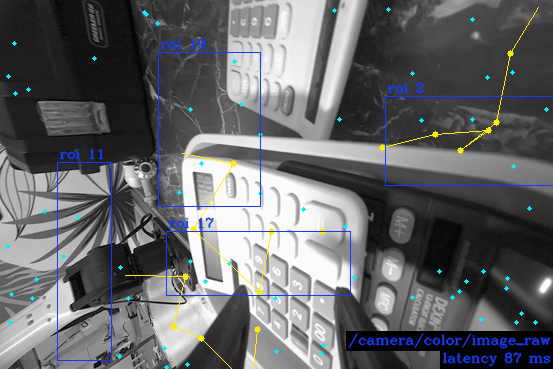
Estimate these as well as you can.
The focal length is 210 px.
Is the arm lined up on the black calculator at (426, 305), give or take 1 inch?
No.
